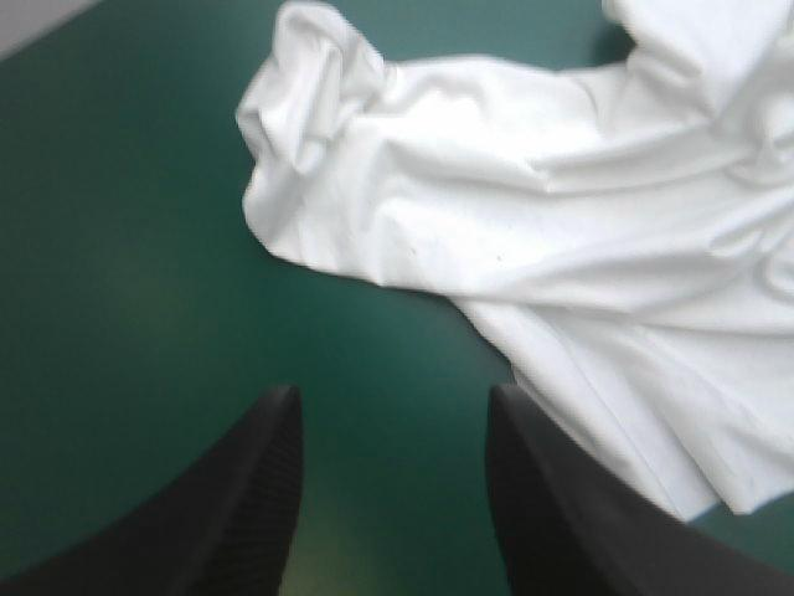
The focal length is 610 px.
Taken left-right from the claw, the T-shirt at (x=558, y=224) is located 10.2 centimeters right.
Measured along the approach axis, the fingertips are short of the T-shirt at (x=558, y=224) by 25.8 centimeters.
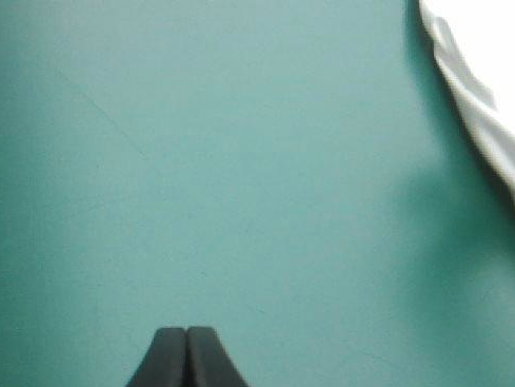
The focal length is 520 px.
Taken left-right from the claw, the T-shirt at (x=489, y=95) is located 26.3 centimeters right.
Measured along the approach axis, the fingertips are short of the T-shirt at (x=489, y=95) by 35.9 centimeters.
